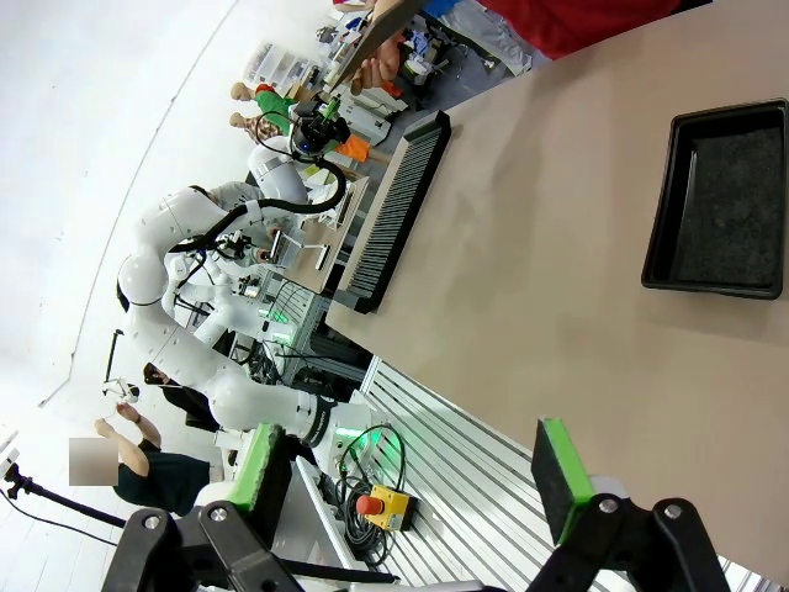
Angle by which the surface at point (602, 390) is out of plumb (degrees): 90°
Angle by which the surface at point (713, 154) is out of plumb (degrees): 87°
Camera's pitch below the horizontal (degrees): 24°
